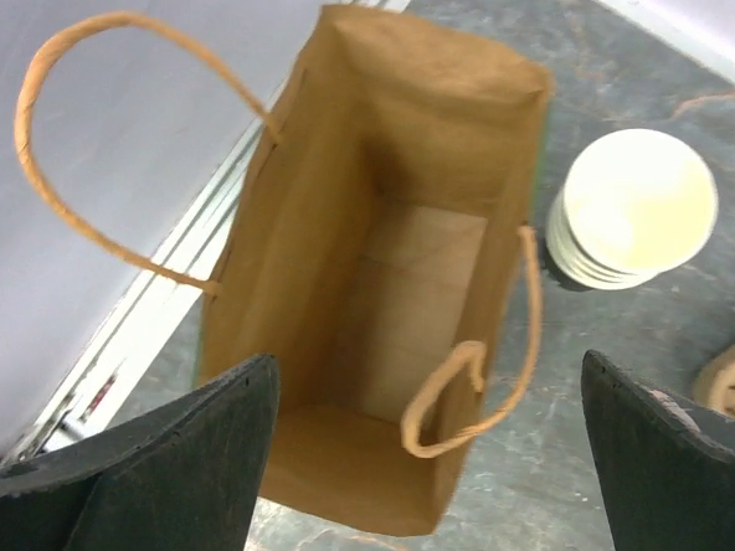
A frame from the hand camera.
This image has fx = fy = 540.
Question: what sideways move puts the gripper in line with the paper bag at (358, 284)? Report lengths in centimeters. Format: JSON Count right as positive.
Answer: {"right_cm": -6.6}

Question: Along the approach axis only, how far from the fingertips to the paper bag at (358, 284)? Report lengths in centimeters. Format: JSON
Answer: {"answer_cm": 24.3}

